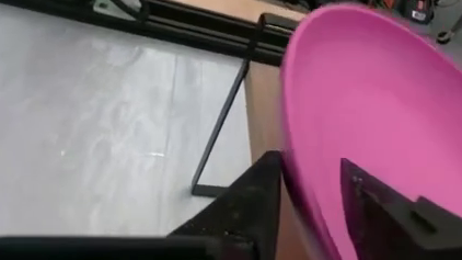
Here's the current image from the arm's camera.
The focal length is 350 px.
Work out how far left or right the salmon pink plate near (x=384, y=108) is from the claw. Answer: 5.2 centimeters to the right
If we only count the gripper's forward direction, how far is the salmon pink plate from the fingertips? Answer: 8.5 centimeters
